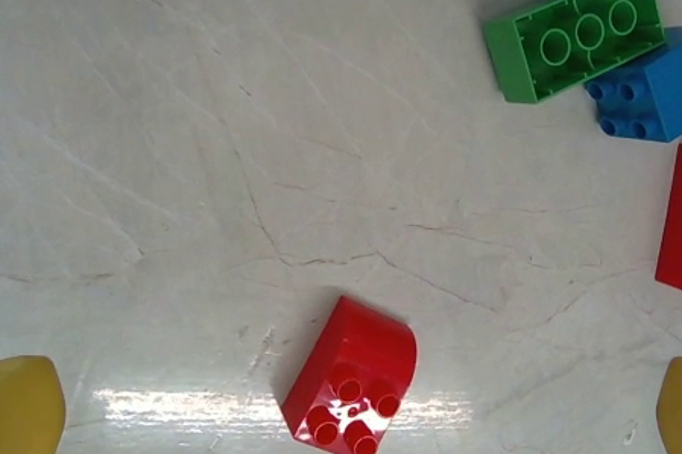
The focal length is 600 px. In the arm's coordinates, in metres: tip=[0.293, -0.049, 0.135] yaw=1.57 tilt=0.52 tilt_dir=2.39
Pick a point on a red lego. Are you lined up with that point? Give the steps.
Red lego: pixel (345, 397)
Spot straight below the gripper: (231, 243)
Gap right in the image ≈ 0.034 m
Gap up in the image ≈ -0.052 m
Image right, in the arm's axes = (cos(yaw), sin(yaw)) = (cos(1.57), sin(1.57)) = (0.001, 1.000)
Image up, in the arm's axes = (-sin(yaw), cos(yaw)) = (-1.000, 0.001)
Move = gap right × image right + gap up × image up = 0.034 × (0.001, 1.000) + (-0.052) × (-1.000, 0.001) = (0.052, 0.034) m
Target = tip + move = (0.293, -0.049) + (0.052, 0.034) = (0.345, -0.015) m
Distance to move = √(0.052² + 0.034²) = 0.062 m
Lined up (within 0.02 m)? 0.062 ≥ 0.02, so no
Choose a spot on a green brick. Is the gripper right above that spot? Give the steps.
Green brick: pixel (549, 47)
Spot straight below the gripper: (231, 243)
Gap right in the image ≈ 0.114 m
Gap up in the image ≈ 0.067 m
Image right, in the arm's axes = (cos(yaw), sin(yaw)) = (cos(1.57), sin(1.57)) = (0.001, 1.000)
Image up, in the arm's axes = (-sin(yaw), cos(yaw)) = (-1.000, 0.001)
Move = gap right × image right + gap up × image up = 0.114 × (0.001, 1.000) + 0.067 × (-1.000, 0.001) = (-0.067, 0.114) m
Target = tip + move = (0.293, -0.049) + (-0.067, 0.114) = (0.226, 0.065) m
Distance to move = √((-0.067)² + 0.114²) = 0.132 m
Lined up (within 0.02 m)? 0.132 ≥ 0.02, so no
